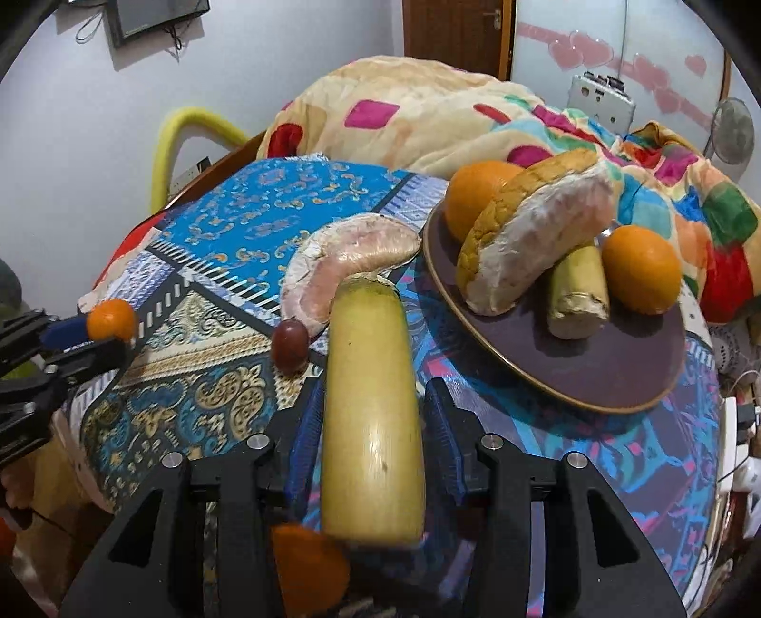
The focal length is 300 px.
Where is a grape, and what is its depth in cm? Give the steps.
Pixel: (289, 337)
Endpoints: (271, 345), (308, 348)
Apparent size = √((308 - 271)² + (348 - 345)²) = 37 px
True size ≈ 1.7 cm
Depth = focal length · true size / apparent size = 300 · 1.7 / 37 = 13.8 cm
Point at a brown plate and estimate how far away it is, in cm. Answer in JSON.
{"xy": [622, 370], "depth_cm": 11.4}
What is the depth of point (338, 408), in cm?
10.1
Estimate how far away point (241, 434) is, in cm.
11.9
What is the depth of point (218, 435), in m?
0.12
